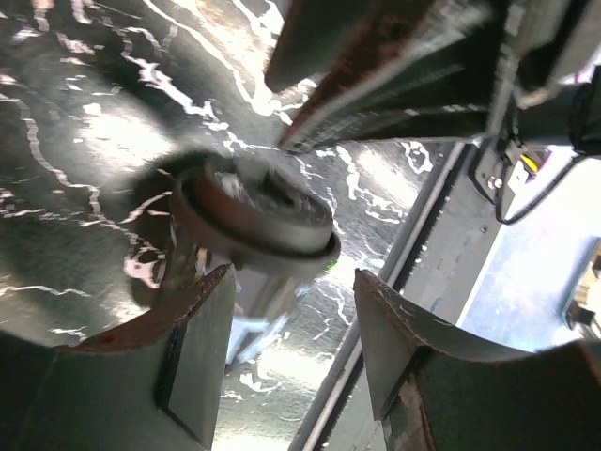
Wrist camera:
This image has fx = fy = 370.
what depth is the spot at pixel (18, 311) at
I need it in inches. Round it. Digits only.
7
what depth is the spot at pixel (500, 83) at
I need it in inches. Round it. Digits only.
4
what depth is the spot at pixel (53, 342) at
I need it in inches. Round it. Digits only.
8
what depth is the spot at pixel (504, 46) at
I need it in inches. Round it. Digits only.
3
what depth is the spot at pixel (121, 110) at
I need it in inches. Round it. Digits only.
8
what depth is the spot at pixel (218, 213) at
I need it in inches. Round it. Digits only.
7
